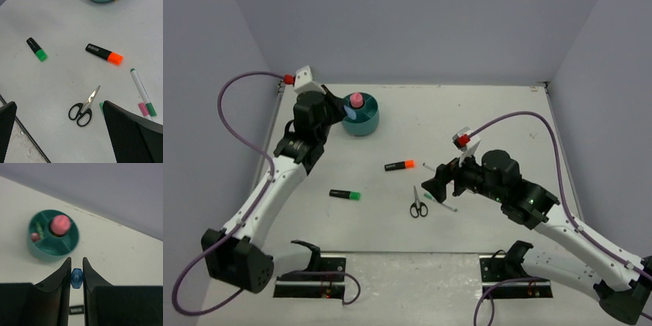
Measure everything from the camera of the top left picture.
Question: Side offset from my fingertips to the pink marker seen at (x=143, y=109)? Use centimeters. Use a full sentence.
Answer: The side-to-side move that centers the gripper on the pink marker seen at (x=143, y=109) is 19.1 centimeters right.

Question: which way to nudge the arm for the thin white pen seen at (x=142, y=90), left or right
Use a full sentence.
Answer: Measured against the claw, the thin white pen seen at (x=142, y=90) lies right.

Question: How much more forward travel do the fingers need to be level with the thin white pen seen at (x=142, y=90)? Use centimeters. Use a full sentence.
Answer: The forward distance from the fingertips along the approach axis to the thin white pen seen at (x=142, y=90) is 13.0 centimeters.

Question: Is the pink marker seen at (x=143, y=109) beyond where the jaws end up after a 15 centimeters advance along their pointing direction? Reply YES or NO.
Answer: NO

